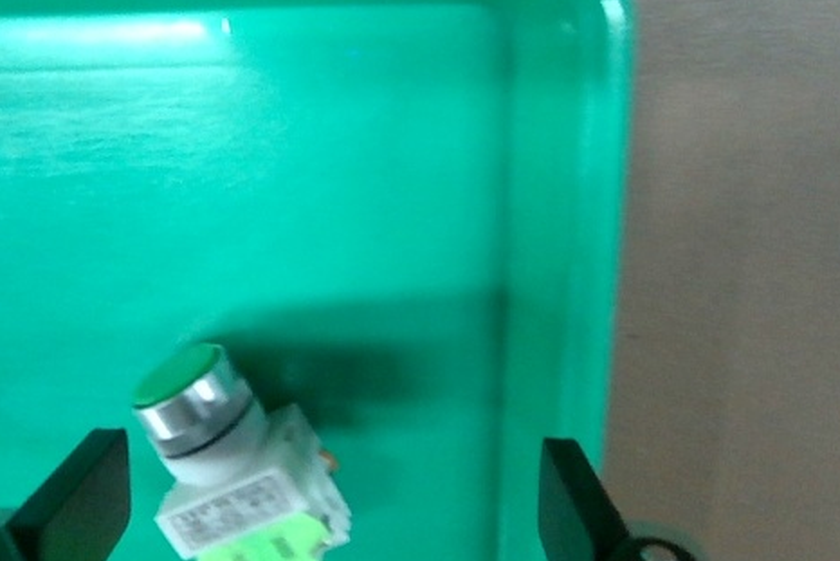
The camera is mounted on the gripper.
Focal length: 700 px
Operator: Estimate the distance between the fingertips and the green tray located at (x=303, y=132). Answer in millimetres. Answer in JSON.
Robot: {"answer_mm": 84}
